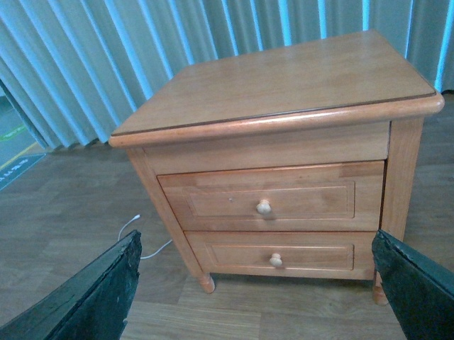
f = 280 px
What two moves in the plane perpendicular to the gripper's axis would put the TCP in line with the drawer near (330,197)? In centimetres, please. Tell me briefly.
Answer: Go 15.8 cm to the right and 19.4 cm down.
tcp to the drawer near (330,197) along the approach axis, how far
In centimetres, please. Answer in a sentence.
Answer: Ignoring sideways offset, the drawer near (330,197) is ahead of the fingertips along the gripper's pointing direction by 30.1 cm.
